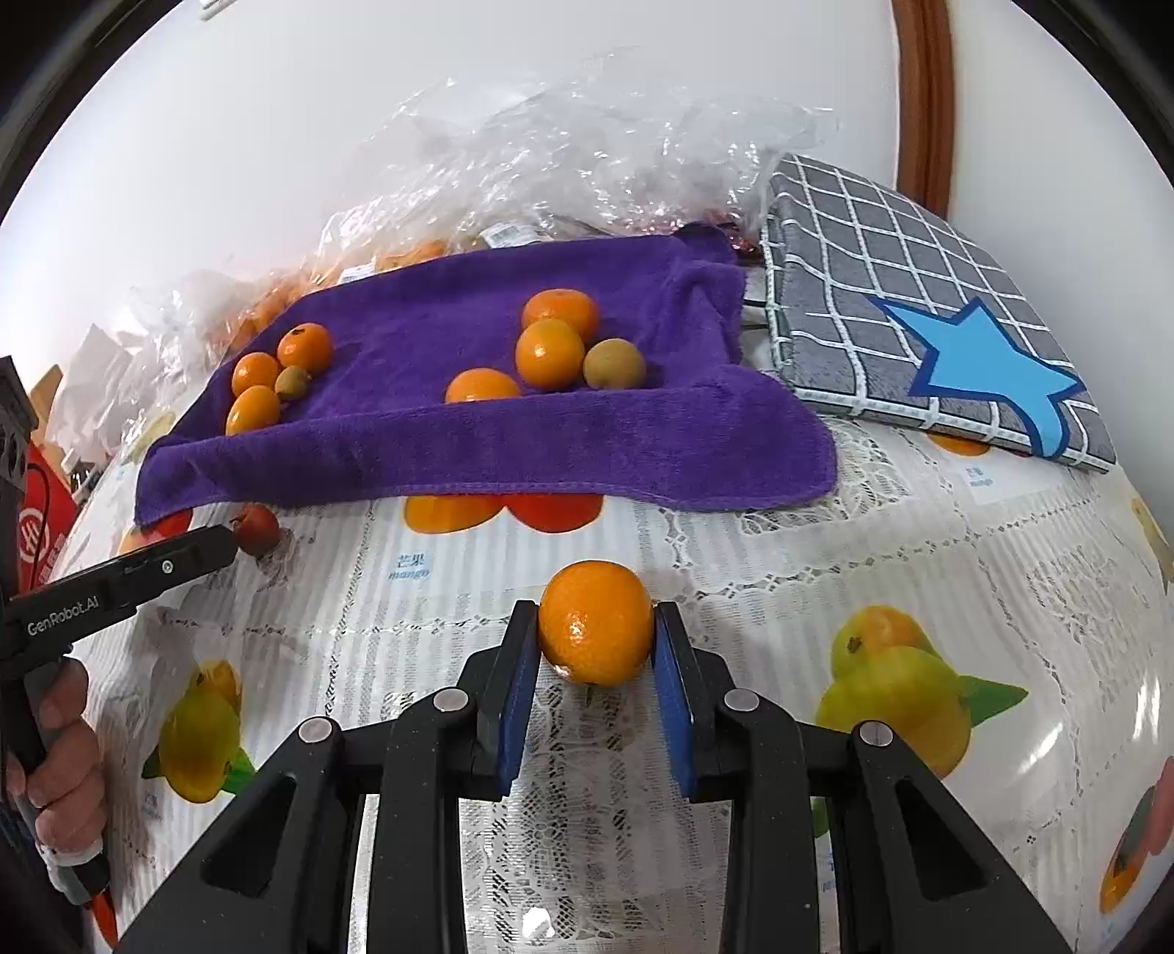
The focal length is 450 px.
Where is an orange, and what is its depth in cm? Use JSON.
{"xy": [596, 607], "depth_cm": 10.3}
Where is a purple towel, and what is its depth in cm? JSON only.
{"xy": [715, 435], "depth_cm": 14.6}
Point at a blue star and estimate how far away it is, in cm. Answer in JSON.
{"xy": [972, 359], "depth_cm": 18.4}
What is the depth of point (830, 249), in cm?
25.0
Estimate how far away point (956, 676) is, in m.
0.103
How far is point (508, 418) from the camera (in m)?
0.157
